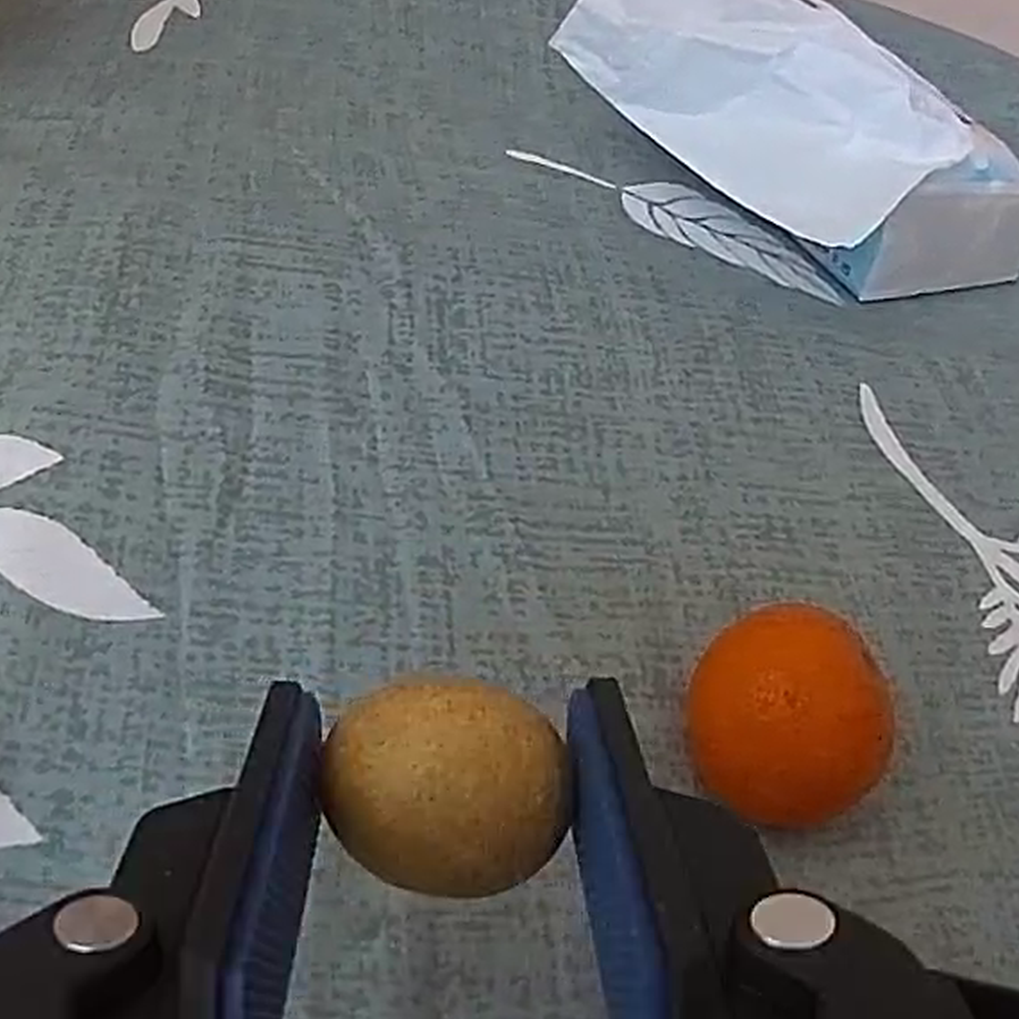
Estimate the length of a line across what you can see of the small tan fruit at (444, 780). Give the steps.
Actual size ≈ 2.5 cm
Endpoints: (444, 674), (444, 900)
Size in the image = 900 - 674 = 226 px
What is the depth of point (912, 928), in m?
0.171
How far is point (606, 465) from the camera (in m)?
0.242
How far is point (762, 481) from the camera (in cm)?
24.9
